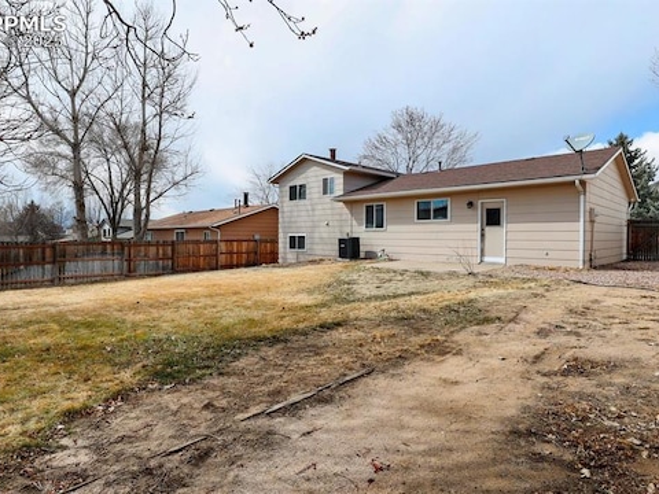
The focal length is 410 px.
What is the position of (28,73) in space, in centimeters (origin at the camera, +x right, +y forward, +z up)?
(-338, 465, 195)

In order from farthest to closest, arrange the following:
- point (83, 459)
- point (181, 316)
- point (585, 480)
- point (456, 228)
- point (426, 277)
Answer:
point (456, 228) > point (426, 277) > point (181, 316) > point (83, 459) > point (585, 480)

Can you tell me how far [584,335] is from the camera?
186 inches

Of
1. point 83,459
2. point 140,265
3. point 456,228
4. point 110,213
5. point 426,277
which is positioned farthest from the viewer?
point 110,213

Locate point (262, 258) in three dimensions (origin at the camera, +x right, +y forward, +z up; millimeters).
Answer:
(-3310, 20584, -573)

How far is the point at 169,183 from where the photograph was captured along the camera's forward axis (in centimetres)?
2441

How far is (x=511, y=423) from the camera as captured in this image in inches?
105

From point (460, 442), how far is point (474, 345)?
2.27 metres

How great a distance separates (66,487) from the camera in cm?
219

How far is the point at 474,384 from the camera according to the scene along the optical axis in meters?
3.37

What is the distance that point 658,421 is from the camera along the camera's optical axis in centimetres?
263

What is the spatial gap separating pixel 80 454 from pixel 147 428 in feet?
1.35

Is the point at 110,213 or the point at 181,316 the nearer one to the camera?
the point at 181,316

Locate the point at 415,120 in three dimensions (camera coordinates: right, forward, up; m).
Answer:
(6.40, 30.54, 9.46)

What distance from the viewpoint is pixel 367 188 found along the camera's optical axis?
16.9 m

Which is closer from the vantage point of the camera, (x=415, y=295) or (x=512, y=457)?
(x=512, y=457)

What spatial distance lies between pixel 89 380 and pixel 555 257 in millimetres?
11295

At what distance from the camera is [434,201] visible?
45.2ft

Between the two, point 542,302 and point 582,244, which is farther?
point 582,244

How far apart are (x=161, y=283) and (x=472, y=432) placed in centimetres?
1155

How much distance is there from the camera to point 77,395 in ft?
11.1

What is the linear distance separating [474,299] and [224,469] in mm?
5649

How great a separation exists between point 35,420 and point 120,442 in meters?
0.82
